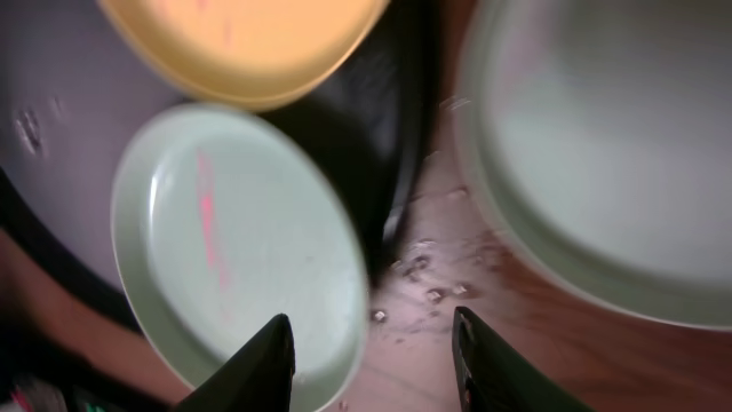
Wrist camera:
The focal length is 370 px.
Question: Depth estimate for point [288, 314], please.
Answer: Relative to the camera, point [288, 314] sits at a depth of 24.5 cm.

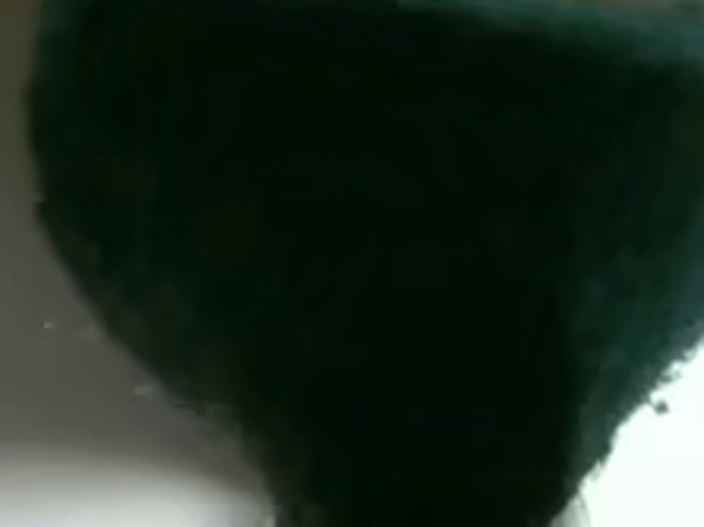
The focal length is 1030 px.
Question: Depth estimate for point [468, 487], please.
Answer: Relative to the camera, point [468, 487] sits at a depth of 7.5 cm.

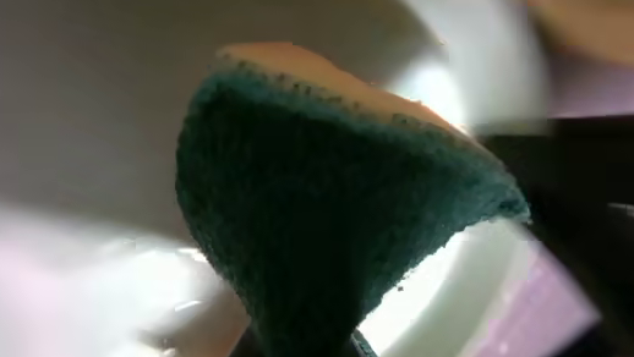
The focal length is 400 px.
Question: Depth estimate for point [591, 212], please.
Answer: Relative to the camera, point [591, 212] sits at a depth of 10.0 cm.

